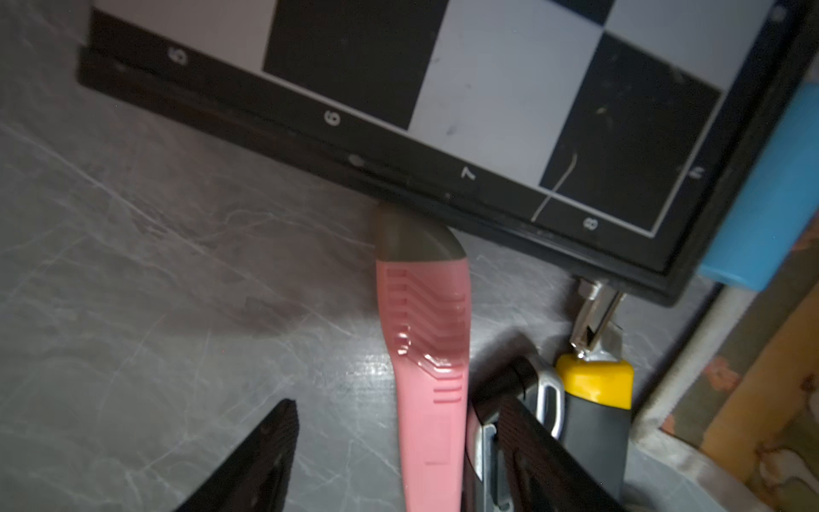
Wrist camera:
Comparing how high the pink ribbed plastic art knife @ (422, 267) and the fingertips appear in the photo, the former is higher.
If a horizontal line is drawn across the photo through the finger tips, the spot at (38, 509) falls below it.
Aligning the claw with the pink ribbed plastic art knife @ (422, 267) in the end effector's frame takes 7 millimetres to the right and 39 millimetres up.
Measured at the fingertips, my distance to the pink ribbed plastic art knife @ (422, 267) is 46 millimetres.
